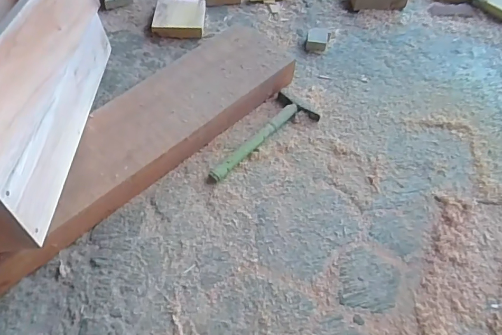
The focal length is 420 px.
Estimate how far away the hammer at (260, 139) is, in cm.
74.8
